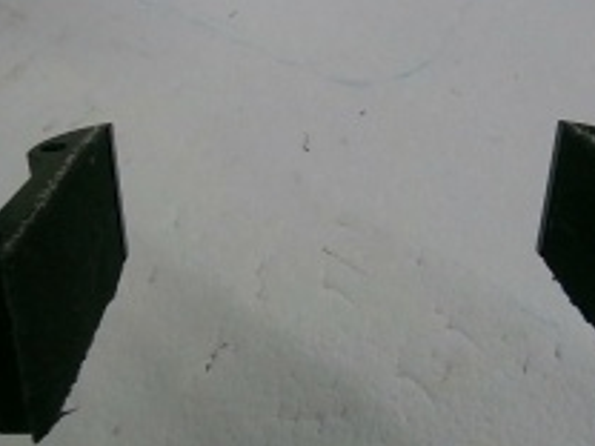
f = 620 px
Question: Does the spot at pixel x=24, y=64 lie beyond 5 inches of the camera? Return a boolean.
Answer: true

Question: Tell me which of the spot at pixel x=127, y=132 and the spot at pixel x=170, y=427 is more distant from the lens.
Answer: the spot at pixel x=127, y=132

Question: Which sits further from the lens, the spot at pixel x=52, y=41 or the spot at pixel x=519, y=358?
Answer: the spot at pixel x=52, y=41

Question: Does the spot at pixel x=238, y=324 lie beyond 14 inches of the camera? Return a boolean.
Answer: false

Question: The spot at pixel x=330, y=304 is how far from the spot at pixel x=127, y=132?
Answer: 3 inches

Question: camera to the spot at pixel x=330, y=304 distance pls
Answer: 6 inches

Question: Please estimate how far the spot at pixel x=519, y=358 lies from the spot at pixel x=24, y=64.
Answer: 7 inches

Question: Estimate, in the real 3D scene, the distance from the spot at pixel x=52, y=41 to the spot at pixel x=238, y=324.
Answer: 5 inches

